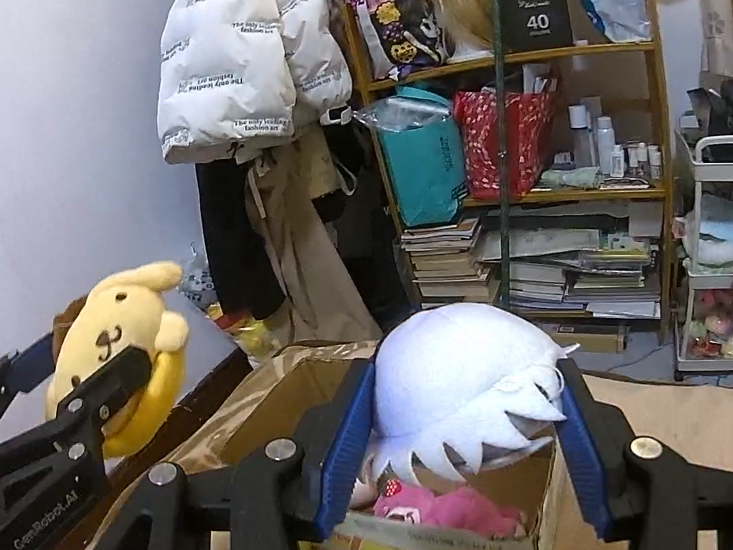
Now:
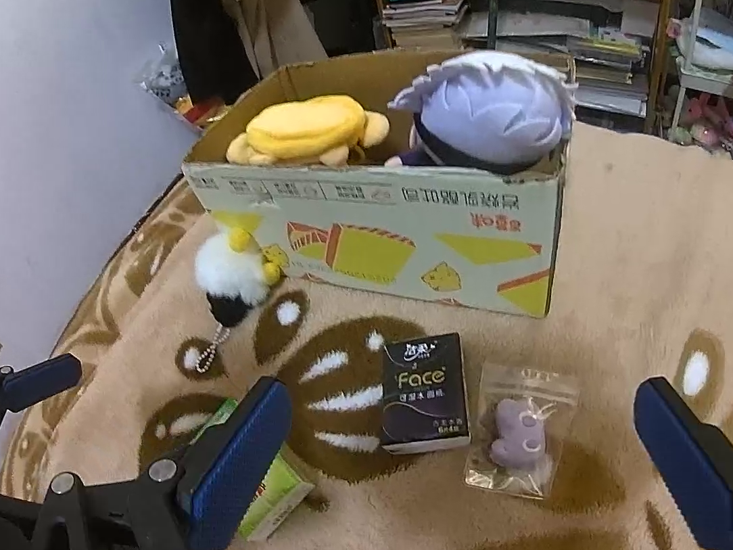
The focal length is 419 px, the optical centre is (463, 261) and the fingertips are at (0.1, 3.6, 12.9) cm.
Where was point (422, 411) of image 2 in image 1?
out of view
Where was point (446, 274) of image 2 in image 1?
out of view
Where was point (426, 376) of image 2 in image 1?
out of view
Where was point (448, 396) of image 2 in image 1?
out of view
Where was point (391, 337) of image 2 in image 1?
out of view
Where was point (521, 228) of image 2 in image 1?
out of view
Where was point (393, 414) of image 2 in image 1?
out of view
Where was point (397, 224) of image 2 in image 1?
[406, 546]
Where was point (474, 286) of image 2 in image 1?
out of view
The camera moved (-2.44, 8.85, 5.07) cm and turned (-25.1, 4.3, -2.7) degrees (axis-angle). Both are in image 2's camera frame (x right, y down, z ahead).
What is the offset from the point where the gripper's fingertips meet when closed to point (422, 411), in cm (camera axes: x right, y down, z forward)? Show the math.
Match in image 1: out of view, so can't triangulate
Estimated depth ~ 20.7 cm
Right of the camera ~ -2.1 cm
Down from the camera ~ 7.8 cm
Offset = (right, down, depth) - fingertips = (-2.1, 7.8, 20.7) - (0.1, 3.6, 12.9) = (-2.2, 4.2, 7.8) cm
Between the fingers? no
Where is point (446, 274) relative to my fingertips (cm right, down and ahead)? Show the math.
Match in image 1: out of view, so can't triangulate
Estimated depth ~ 24.2 cm
Right of the camera = (x - centre x) * depth / focal length = (446 - 463) * 24.2 / 419 = -1.0 cm
Down from the camera = (y - centre y) * depth / focal length = (274 - 261) * 24.2 / 419 = 0.8 cm
Offset = (right, down, depth) - fingertips = (-1.0, 0.8, 24.2) - (0.1, 3.6, 12.9) = (-1.1, -2.8, 11.3) cm
Between the fingers? no
